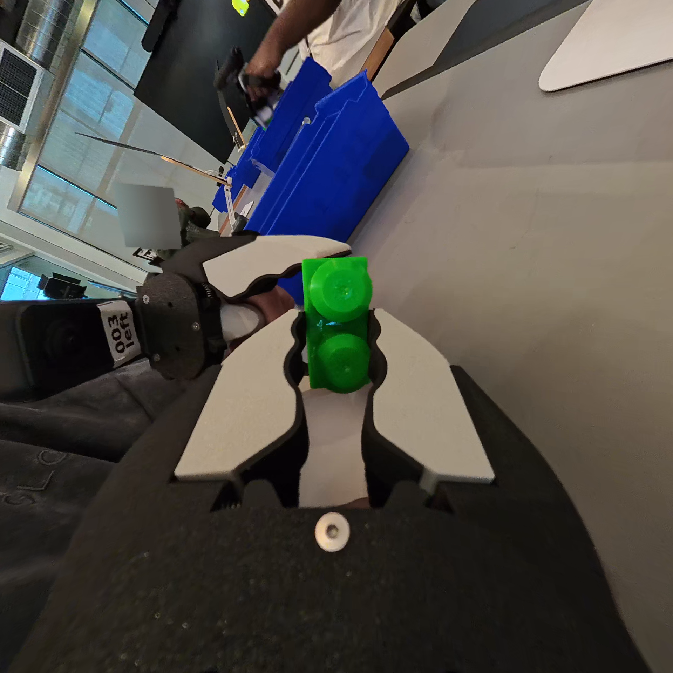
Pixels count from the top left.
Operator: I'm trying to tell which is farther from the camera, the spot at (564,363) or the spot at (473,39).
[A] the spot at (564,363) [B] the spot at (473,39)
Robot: [B] the spot at (473,39)
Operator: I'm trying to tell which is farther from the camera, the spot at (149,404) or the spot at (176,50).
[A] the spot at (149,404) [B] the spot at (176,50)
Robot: [B] the spot at (176,50)
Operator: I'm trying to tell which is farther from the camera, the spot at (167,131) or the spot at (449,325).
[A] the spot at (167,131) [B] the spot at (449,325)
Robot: [A] the spot at (167,131)
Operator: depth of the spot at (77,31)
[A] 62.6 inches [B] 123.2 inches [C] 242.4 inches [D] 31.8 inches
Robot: [B] 123.2 inches
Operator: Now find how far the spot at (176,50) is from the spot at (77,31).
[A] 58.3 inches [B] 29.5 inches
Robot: [A] 58.3 inches
